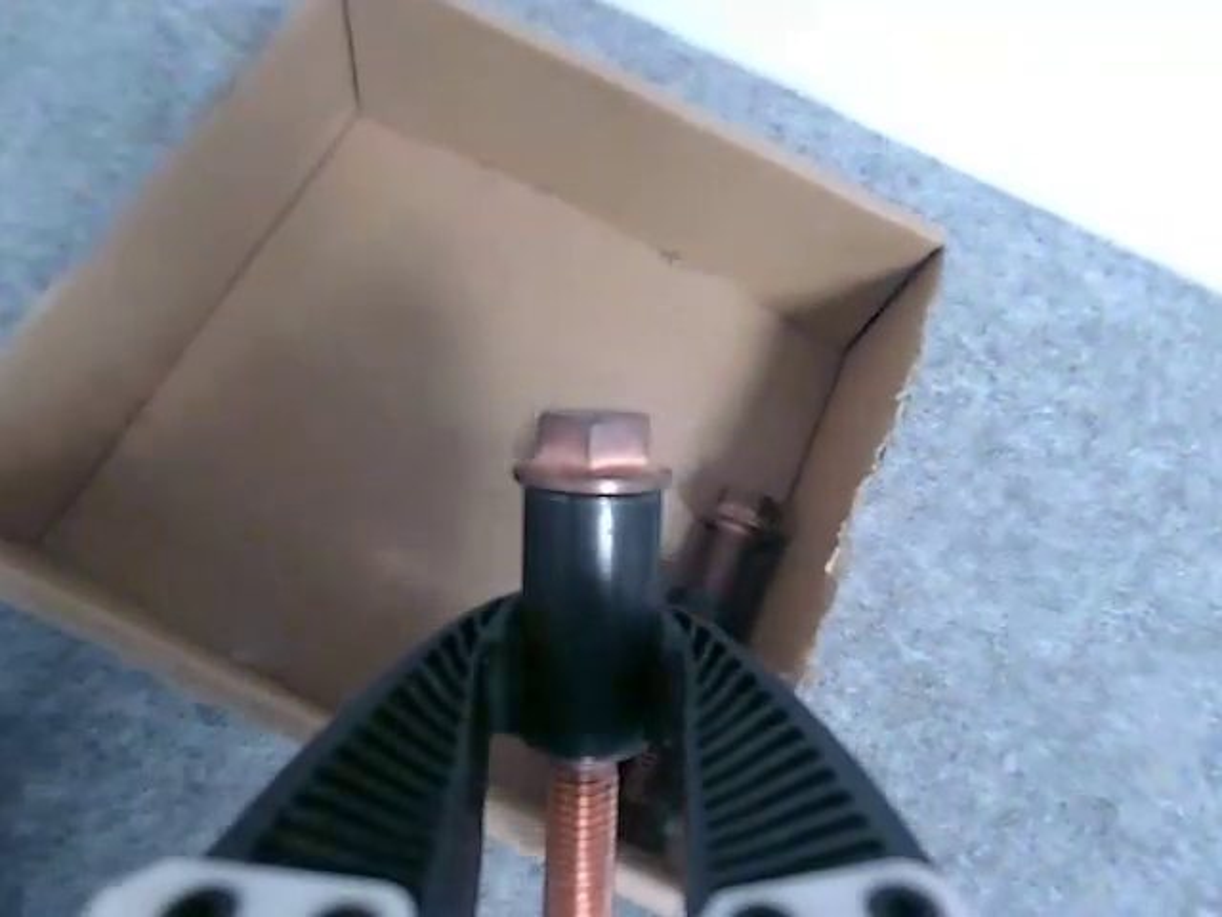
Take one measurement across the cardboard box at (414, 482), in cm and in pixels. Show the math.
Real size ≈ 15.1 cm
Endpoints: (302, 736), (599, 68)
Apparent size = √((599 - 302)² + (736 - 68)²) = 731 px
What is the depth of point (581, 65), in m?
0.195
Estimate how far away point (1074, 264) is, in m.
0.270
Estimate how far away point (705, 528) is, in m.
0.204
